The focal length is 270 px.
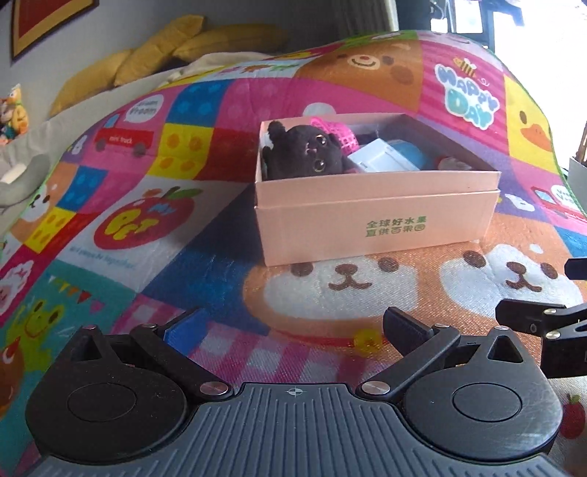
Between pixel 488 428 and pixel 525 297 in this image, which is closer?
pixel 488 428

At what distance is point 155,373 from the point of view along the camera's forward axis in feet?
0.20

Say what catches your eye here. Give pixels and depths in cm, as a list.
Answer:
- black plush toy (306, 154): 20.6 cm
- pink cardboard box (374, 224): 19.0 cm

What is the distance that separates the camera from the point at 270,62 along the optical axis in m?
0.46

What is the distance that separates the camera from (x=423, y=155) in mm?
254

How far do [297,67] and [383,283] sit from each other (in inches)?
14.49

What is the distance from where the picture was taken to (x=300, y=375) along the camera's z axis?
0.13 metres

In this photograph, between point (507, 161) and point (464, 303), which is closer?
point (464, 303)

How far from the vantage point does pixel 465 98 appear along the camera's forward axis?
0.35 m

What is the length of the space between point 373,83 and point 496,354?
15.41 inches

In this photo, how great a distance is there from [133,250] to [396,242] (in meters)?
0.23

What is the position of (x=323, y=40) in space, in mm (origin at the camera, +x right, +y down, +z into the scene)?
(107, -759, 822)

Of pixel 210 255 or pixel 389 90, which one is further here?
pixel 389 90

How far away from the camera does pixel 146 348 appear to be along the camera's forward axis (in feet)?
0.25

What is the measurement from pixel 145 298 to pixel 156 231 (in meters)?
0.10

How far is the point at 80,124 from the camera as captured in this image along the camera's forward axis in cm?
79.1

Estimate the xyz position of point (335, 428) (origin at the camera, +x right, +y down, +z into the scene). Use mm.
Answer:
(9, 39, 48)

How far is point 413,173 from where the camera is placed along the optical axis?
0.17m
